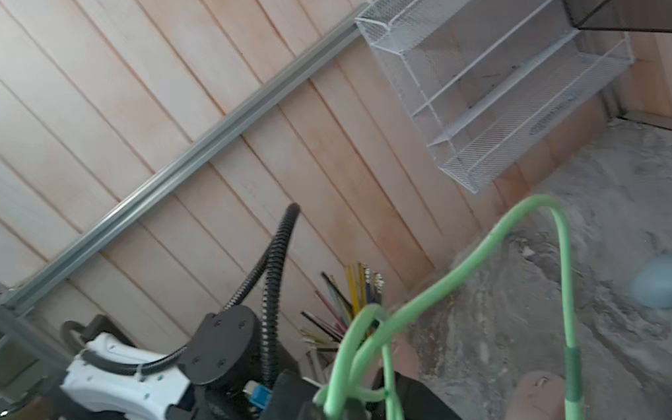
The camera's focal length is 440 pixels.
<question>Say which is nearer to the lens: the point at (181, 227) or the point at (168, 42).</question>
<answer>the point at (168, 42)</answer>
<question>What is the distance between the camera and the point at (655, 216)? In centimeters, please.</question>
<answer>64.3 centimetres</answer>
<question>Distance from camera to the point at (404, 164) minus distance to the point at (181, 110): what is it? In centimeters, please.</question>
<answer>12.6 centimetres</answer>
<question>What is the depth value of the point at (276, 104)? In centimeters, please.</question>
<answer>69.0 centimetres</answer>
